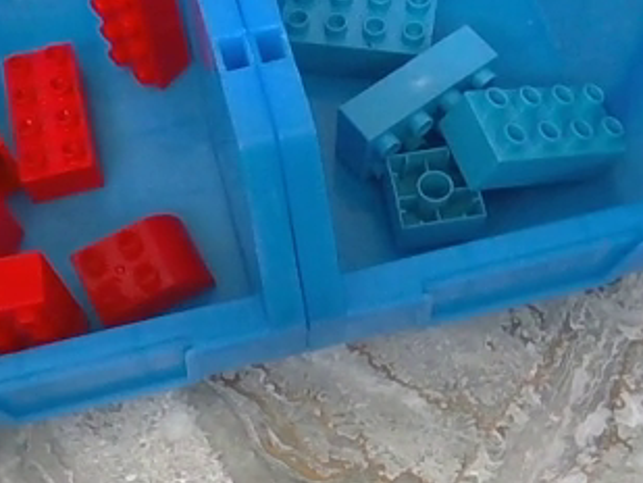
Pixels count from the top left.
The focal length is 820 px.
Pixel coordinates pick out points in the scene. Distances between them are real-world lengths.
the spot at pixel (248, 288) → the spot at pixel (527, 452) length = 122 mm
the spot at pixel (527, 452) camera depth = 305 mm
measured depth of the spot at pixel (573, 446) = 307 mm
